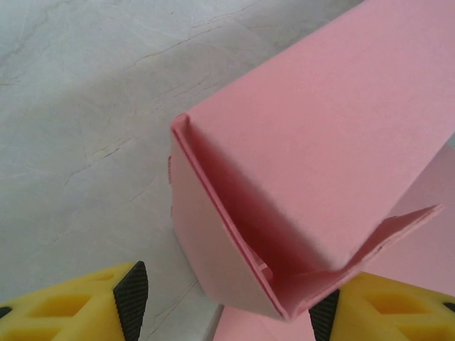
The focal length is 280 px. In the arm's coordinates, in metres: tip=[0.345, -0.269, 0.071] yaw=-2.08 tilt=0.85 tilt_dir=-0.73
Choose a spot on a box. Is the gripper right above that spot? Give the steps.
Box: pixel (320, 142)
Where the gripper would land: (206, 277)
Offset right in the image ≈ 0.009 m
Offset up in the image ≈ 0.028 m
Image right, in the arm's axes = (cos(yaw), sin(yaw)) = (cos(-2.08), sin(-2.08)) = (-0.487, -0.873)
Image up, in the arm's axes = (-sin(yaw), cos(yaw)) = (0.873, -0.487)
Move = offset right × image right + offset up × image up = 0.009 × (-0.487, -0.873) + 0.028 × (0.873, -0.487) = (0.020, -0.021) m
New position = tip + move = (0.345, -0.269) + (0.020, -0.021) = (0.365, -0.290) m
Length of the move = √(0.020² + (-0.021)²) = 0.029 m
Lined up (within 0.02 m)? 0.029 ≥ 0.02, so no
